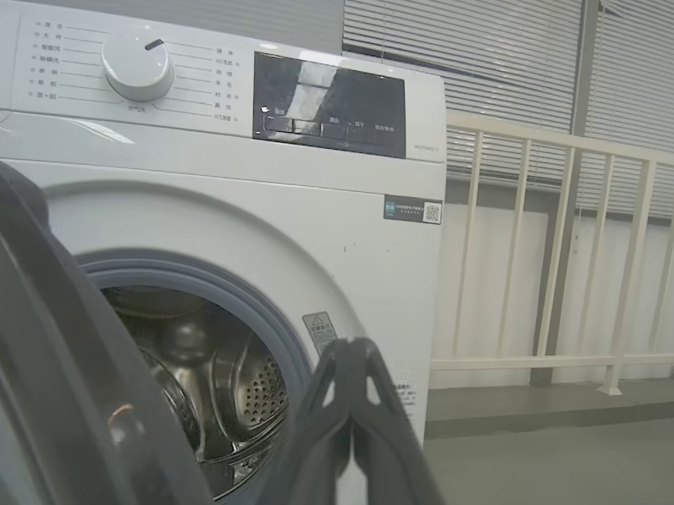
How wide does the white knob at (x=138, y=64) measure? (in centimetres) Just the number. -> 4.9
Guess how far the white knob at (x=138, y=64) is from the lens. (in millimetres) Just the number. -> 323
